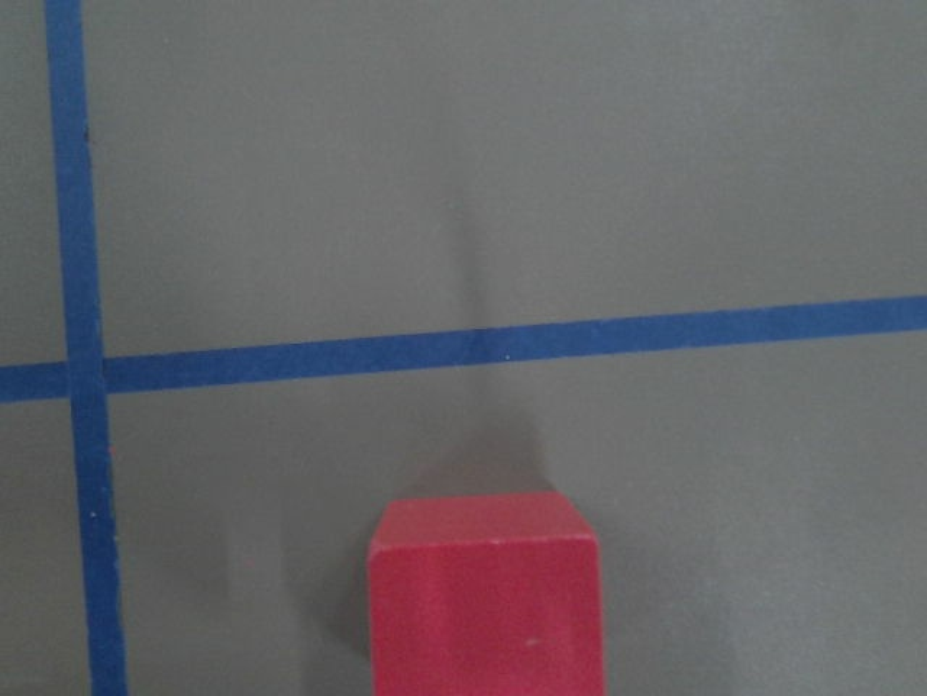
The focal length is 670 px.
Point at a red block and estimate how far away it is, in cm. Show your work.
Location: (487, 590)
Edge pixels: (370, 600), (601, 592)
Apparent size = √((601 - 370)² + (600 - 592)²) = 231 px
Real size ≈ 5.0 cm
Distance = focal length · real size / apparent size = 670 · 5.0 / 231 = 14.5 cm
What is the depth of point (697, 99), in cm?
19.9
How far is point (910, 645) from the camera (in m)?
0.200
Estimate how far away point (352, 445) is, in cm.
19.4
